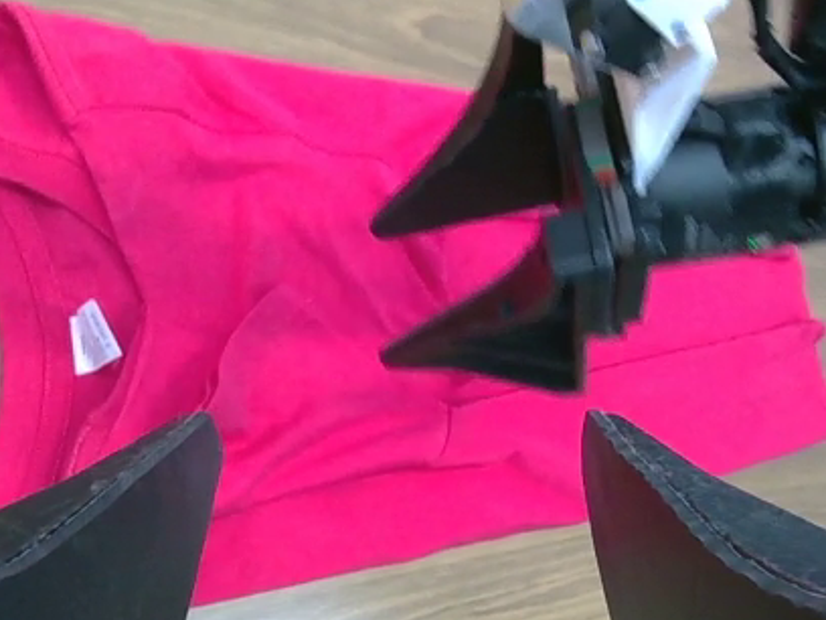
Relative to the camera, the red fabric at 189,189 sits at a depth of 14.6 inches.
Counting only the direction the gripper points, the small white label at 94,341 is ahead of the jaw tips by 4.7 inches.
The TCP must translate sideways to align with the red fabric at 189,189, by 4.2 inches to the left.
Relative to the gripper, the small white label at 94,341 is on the left.
